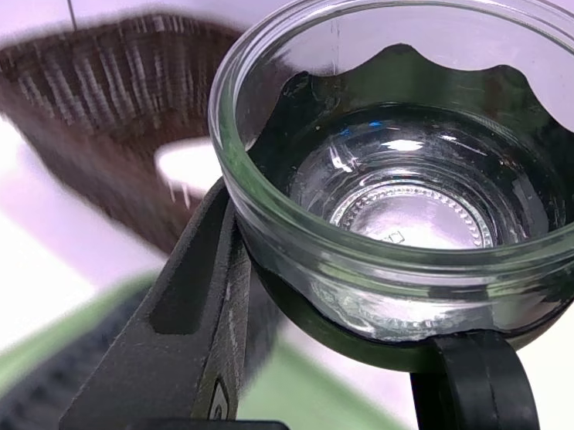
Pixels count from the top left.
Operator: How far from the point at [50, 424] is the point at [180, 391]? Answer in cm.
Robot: About 17.6 cm.
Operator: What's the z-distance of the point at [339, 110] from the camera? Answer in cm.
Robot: That's 13.8 cm.
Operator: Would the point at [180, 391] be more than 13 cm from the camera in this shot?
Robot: Nope
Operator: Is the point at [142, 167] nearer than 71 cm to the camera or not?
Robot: Yep
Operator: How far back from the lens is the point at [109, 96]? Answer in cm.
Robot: Somewhere near 48.0 cm.
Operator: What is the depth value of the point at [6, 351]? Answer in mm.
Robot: 316 mm from the camera.
